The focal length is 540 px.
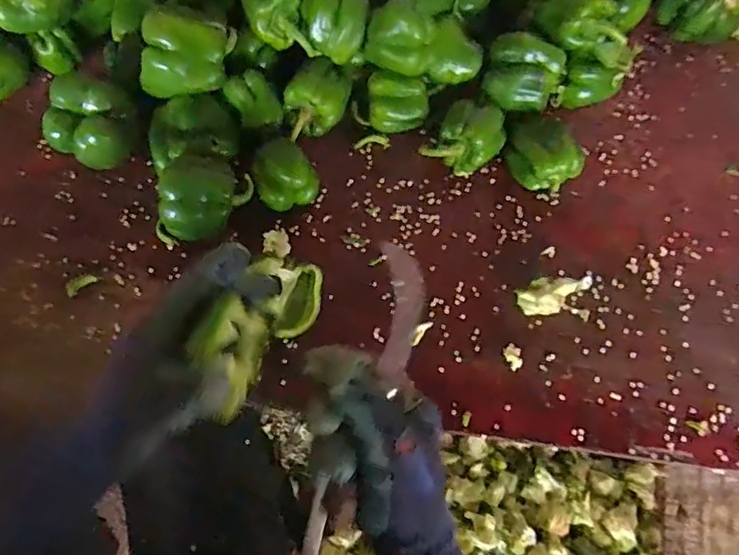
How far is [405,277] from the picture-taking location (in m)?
0.540

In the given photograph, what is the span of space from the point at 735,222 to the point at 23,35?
76.0cm

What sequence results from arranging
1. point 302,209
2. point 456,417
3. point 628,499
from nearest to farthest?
point 456,417, point 302,209, point 628,499

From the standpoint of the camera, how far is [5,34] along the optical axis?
1.650 ft

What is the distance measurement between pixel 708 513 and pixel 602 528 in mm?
125

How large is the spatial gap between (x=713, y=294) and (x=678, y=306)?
38 mm

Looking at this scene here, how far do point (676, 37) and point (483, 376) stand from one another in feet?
1.569

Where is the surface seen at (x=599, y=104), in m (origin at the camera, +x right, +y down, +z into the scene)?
(0.255, -0.197, 0.653)

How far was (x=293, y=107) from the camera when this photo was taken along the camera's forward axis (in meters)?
0.558

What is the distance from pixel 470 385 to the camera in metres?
0.504

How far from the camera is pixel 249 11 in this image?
53.0 cm

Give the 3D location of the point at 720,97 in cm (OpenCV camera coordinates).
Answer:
(39.8, -20.8, 68.5)

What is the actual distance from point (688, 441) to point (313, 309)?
1.143 ft

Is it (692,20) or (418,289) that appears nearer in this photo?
(418,289)

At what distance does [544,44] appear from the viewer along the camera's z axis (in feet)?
1.897

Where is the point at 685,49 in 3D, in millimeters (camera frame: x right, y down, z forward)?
(371, -274, 705)

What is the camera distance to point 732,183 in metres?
0.633

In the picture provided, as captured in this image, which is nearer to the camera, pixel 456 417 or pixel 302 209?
pixel 456 417

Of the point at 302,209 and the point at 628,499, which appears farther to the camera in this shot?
the point at 628,499

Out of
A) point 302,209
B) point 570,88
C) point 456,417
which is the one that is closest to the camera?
point 456,417

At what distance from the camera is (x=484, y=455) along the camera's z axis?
0.766 meters

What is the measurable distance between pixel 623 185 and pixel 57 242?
59.7 centimetres

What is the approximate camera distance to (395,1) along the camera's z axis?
537 millimetres
